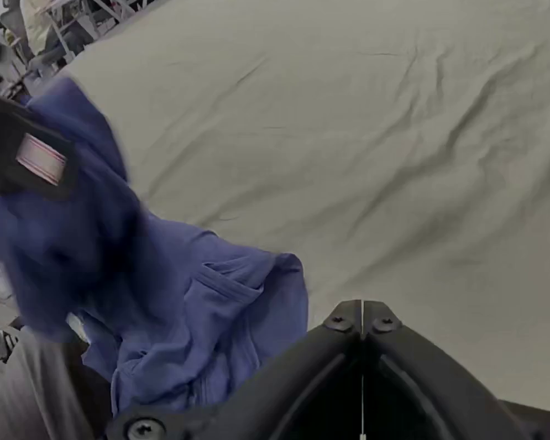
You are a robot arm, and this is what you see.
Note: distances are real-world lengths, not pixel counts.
Query: What distance separates the spot at pixel (463, 36) from the spot at pixel (210, 36)?
Result: Close to 59.4 centimetres.
Query: What depth would a depth sensor at the camera report for the spot at pixel (233, 165)?
Result: Close to 39.1 centimetres.
Query: Tell me which of the spot at pixel (499, 182) and the spot at pixel (284, 28) is more distant from the lens.
Result: The spot at pixel (284, 28) is the farther one.
